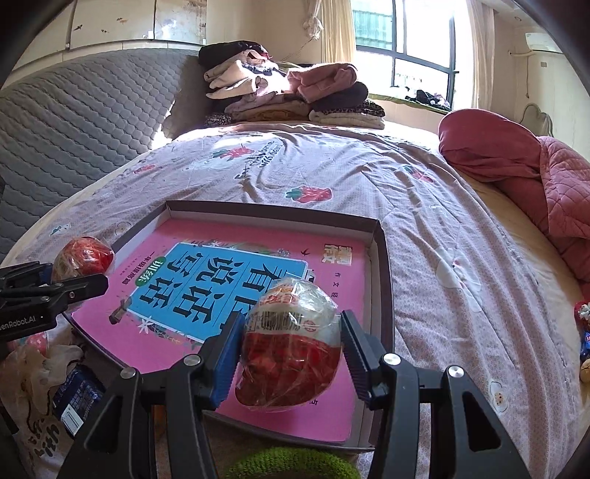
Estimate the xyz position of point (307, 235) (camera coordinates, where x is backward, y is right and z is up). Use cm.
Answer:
(-26.4, 1.7, 2.6)

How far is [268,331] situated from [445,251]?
24.8cm

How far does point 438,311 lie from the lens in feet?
0.578

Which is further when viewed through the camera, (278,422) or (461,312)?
(461,312)

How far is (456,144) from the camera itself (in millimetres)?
506

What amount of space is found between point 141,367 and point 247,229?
19.8 cm

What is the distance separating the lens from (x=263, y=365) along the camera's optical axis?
0.301 ft

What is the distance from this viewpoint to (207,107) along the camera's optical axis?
104.3 centimetres

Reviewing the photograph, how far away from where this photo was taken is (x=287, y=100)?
3.286 feet

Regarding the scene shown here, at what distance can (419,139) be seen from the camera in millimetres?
817

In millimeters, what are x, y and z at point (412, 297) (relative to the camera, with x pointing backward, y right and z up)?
(-193, 115, -38)

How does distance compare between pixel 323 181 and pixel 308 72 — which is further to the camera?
pixel 308 72

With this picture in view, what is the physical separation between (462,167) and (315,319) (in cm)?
71.5

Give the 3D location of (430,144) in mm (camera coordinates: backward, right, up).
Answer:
(-737, 580, 478)

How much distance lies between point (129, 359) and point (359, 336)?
7.02 inches

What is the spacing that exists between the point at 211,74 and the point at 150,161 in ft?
2.915

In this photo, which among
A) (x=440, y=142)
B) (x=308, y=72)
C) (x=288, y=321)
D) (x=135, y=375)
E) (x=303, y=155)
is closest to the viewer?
(x=135, y=375)

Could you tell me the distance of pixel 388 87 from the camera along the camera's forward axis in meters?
2.185

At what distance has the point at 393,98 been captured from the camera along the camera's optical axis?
194.3 centimetres

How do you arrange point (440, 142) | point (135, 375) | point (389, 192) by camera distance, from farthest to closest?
point (440, 142) → point (389, 192) → point (135, 375)

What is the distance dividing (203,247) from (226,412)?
0.187 m

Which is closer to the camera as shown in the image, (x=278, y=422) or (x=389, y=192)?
(x=278, y=422)

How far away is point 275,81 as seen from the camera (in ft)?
3.265
